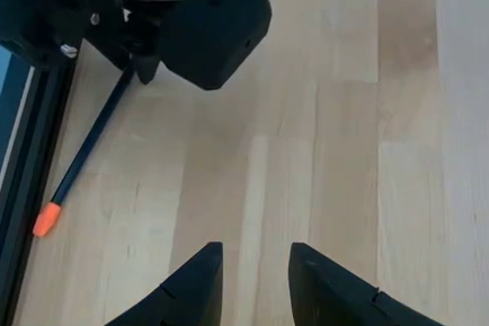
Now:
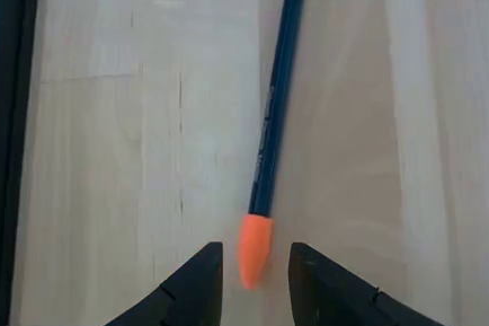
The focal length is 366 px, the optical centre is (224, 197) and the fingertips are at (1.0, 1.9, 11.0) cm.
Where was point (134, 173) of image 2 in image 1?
[105, 233]
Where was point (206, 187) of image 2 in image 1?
[145, 245]
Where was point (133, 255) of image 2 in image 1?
[96, 291]
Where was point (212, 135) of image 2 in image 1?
[151, 218]
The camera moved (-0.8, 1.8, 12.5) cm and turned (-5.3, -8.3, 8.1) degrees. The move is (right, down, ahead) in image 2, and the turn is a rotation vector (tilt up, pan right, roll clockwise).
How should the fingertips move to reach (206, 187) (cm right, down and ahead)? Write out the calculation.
In image 1: (145, 245)
Lens distortion: small
Corrected for the turn = (145, 245) rotated by (5.3, 8.3, -8.1) degrees = (204, 217)
Shift in y = 217 − 187 = 30 px
Pixels from centre = 217 − 197 = 20 px
Depth = (focal length × move down − pixels from centre × move ahead) / shift = (366 × 1.8 − 20 × 12.5) / 30 = (658.8 − 250) / 30 = 408.8 / 30 = 13.6 cm
Right of the camera = (x − centre x) × depth / focal length = (206 − 224) × 13.6 / 366 = -0.7 cm
Down from the camera = (y − centre y) × depth / focal length = (187 − 197) × 13.6 / 366 = -0.4 cm
From the fingertips = (right, down, depth) − fingertips = (-0.7, -0.4, 13.6) − (1.0, 1.9, 11.0) = (-1.7, -2.3, 2.6) cm
Between the fingers? no
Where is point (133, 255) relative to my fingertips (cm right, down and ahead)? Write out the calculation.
In image 1: (96, 291)
Lens distortion: small
Corrected for the turn = (96, 291) rotated by (5.3, 8.3, -8.1) degrees = (166, 265)
Shift in x = 166 − 133 = 33 px
Pixels from centre = 166 − 224 = -58 px
Depth = (focal length × move right − pixels from centre × move ahead) / shift = (366 × (-0.8) − (-58) × 12.5) / 33 = (-292.8 − (-725)) / 33 = 432.2 / 33 = 13.1 cm
Right of the camera = (x − centre x) × depth / focal length = (133 − 224) × 13.1 / 366 = -3.3 cm
Down from the camera = (y − centre y) × depth / focal length = (255 − 197) × 13.1 / 366 = 2.1 cm
From the fingertips = (right, down, depth) − fingertips = (-3.3, 2.1, 13.1) − (1.0, 1.9, 11.0) = (-4.3, 0.2, 2.1) cm
Between the fingers? no
